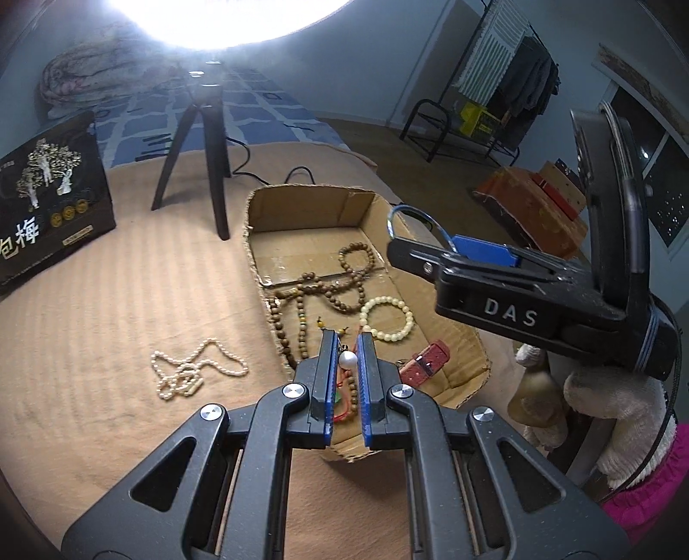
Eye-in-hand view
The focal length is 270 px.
> Depth to the red strap at (424, 363), please. In centimetres, please. Roughly is fine.
The distance from the camera to the red strap at (424, 363) comes out to 19cm.
> The cardboard box at (302, 207) and the white pearl at (347, 359): which one is nearer to the camera?
In the comparison between the cardboard box at (302, 207) and the white pearl at (347, 359), the closer to the camera is the white pearl.
> What's the range from the camera to the spot at (342, 94) (centimetres)? Roughly is fine.
The distance from the camera to the spot at (342, 94) comes out to 152cm.
